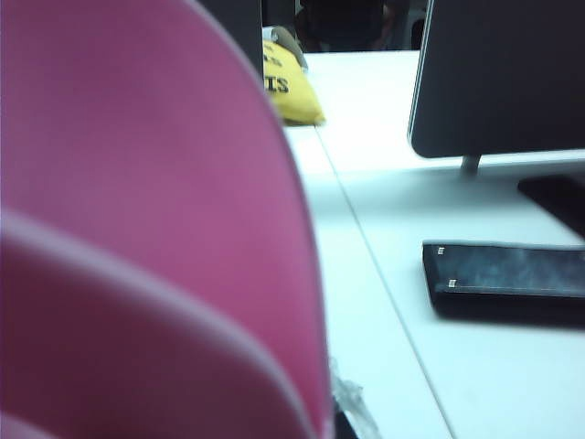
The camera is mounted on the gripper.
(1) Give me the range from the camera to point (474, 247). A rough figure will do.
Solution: Approximately 41 cm.
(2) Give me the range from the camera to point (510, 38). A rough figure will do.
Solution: Approximately 49 cm.
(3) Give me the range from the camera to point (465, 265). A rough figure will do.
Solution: Approximately 39 cm.
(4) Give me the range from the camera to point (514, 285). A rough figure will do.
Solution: Approximately 36 cm.
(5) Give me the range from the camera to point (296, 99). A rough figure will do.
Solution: Approximately 72 cm.
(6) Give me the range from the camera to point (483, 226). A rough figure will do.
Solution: Approximately 49 cm.
